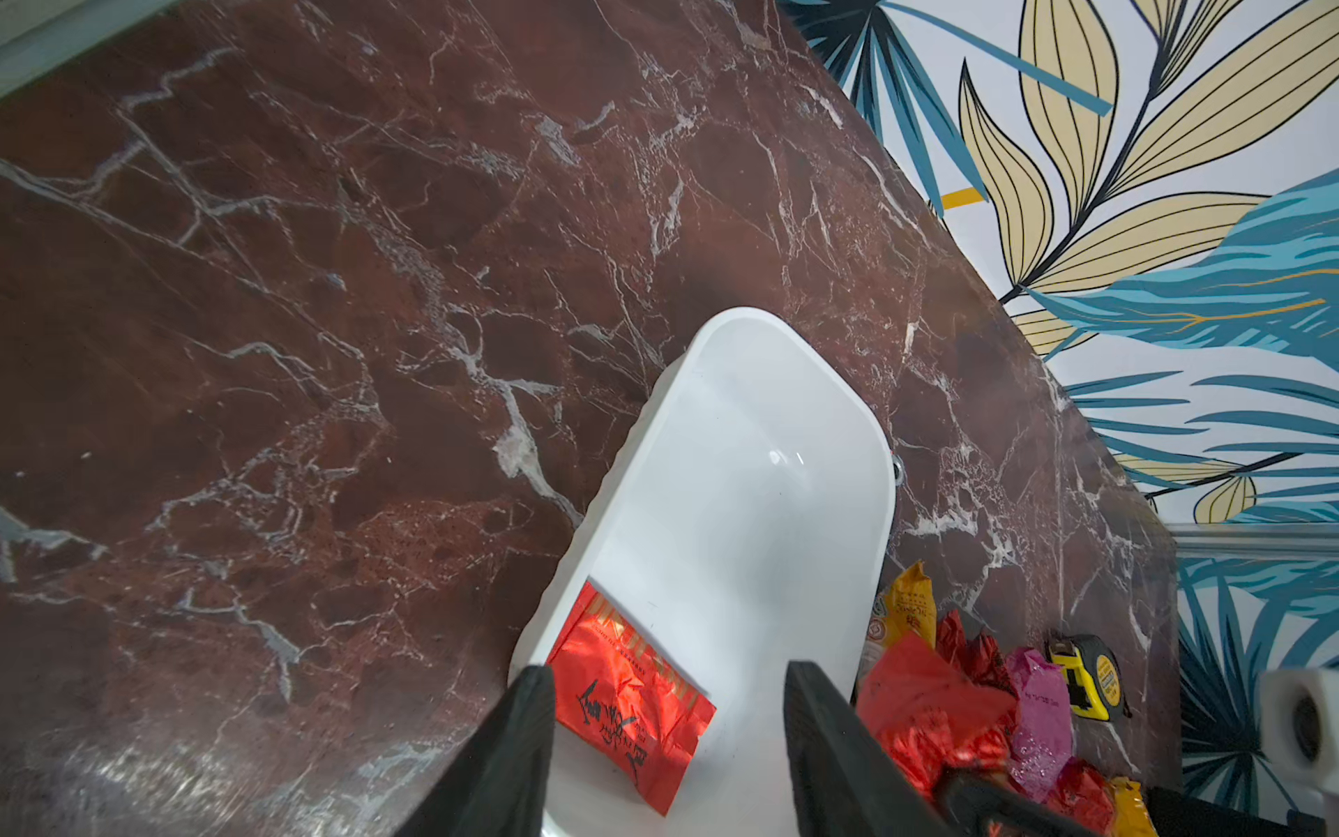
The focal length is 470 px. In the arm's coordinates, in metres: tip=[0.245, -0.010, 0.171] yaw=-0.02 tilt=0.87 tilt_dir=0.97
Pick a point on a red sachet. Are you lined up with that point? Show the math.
Red sachet: at (634, 710)
Where the gripper would land if lowered straight down: (487, 596)
Gap right in the image: about 0.072 m
Gap up in the image: about -0.054 m
Image right, in the arm's axes = (cos(yaw), sin(yaw)) = (cos(-0.02), sin(-0.02)) = (1.000, -0.020)
Image up, in the arm's axes = (-sin(yaw), cos(yaw)) = (0.020, 1.000)
Move = gap right * image right + gap up * image up = 0.072 * (1.000, -0.020) + (-0.054) * (0.020, 1.000) = (0.071, -0.055) m
New position = tip + move = (0.245, -0.010) + (0.071, -0.055) = (0.316, -0.065) m
Distance to move = sqrt(0.071^2 + (-0.055)^2) = 0.090 m
Lined up (within 0.02 m)? 0.090 >= 0.02, so no
